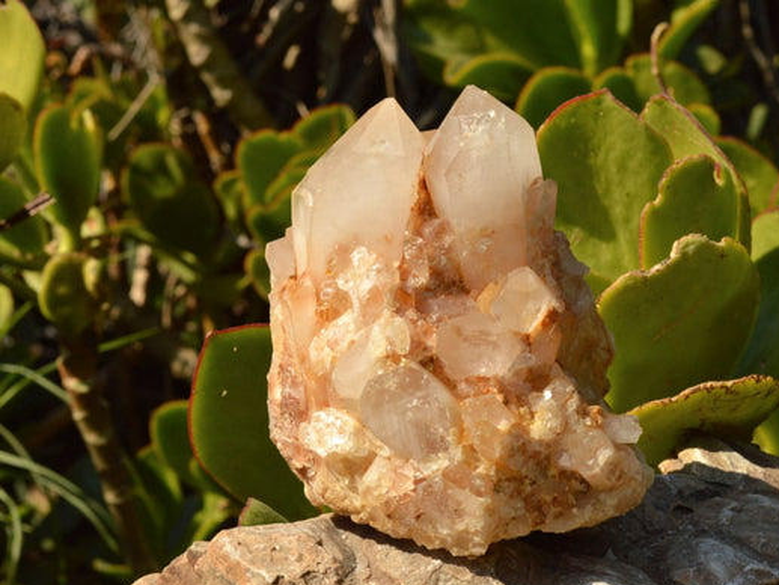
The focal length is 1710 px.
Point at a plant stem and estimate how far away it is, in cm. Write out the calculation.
Position in the image: (103, 447)
Endpoints: (70, 341), (145, 573)
Apparent span = √((145 - 70)² + (573 - 341)²) = 244 px
Physical span ≈ 8.2 cm
Distance = focal length × physical span / apparent span = 1710 × 8.2 / 244 = 57.5 cm
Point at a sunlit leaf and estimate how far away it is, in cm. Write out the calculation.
Position in the image: (601, 180)
Endpoints: (594, 94), (610, 282)
Apparent span = √((610 - 594)² + (282 - 94)²) = 189 px
Physical span ≈ 5.2 cm
Distance = focal length × physical span / apparent span = 1710 × 5.2 / 189 = 47.0 cm
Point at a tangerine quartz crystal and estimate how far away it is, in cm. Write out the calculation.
Position in the image: (443, 341)
Endpoints: (375, 106), (502, 535)
Apparent span = √((502 - 375)² + (535 - 106)²) = 447 px
Physical span ≈ 9.8 cm
Distance = focal length × physical span / apparent span = 1710 × 9.8 / 447 = 37.5 cm
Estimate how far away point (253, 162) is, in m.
0.611
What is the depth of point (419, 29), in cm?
67.9
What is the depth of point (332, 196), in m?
0.376
